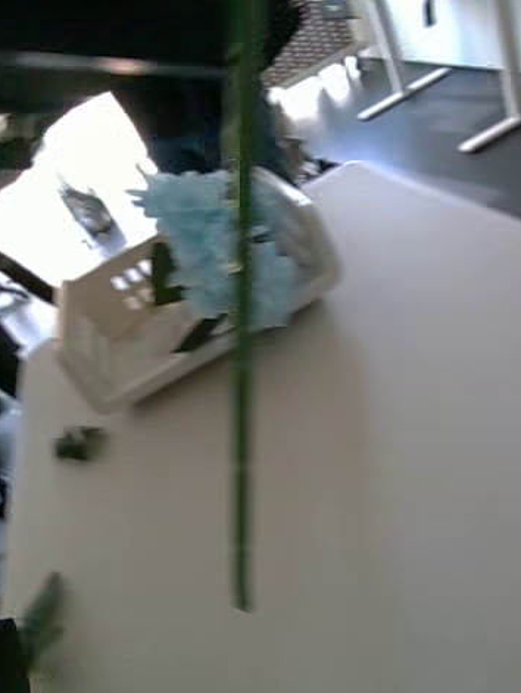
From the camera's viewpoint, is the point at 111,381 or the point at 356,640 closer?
the point at 356,640

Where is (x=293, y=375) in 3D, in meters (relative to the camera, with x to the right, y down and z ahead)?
(0.038, 0.034, 0.662)

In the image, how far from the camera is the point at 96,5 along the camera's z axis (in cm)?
13.5

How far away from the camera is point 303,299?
723mm

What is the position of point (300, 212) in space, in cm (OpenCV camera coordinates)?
(5.1, -16.7, 72.3)

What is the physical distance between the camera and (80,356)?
747mm

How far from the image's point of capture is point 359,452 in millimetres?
533

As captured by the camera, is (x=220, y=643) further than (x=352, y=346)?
No

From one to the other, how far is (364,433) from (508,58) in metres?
2.47

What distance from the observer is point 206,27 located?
0.478 ft

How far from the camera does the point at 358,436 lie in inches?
21.55

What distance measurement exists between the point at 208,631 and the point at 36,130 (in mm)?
394

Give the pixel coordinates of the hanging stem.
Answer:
[239, 318]

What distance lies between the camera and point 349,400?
591 mm

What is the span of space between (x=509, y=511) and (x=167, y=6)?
1.341ft

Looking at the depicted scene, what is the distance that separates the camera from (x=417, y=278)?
70.3 centimetres

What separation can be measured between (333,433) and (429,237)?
337 millimetres

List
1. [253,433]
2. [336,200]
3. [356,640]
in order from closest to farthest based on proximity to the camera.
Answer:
[356,640], [253,433], [336,200]
